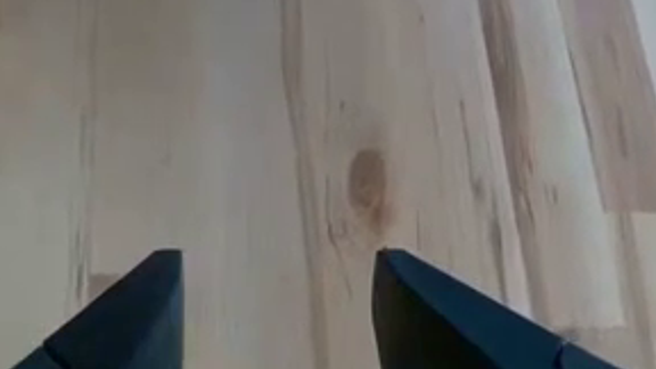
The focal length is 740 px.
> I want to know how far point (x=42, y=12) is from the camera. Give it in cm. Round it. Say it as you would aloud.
twenty-eight centimetres
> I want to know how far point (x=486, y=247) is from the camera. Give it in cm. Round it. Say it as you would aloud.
thirty-two centimetres
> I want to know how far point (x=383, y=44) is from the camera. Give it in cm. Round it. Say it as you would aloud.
thirty-three centimetres
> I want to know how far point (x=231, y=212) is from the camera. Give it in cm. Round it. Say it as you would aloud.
twenty-eight centimetres
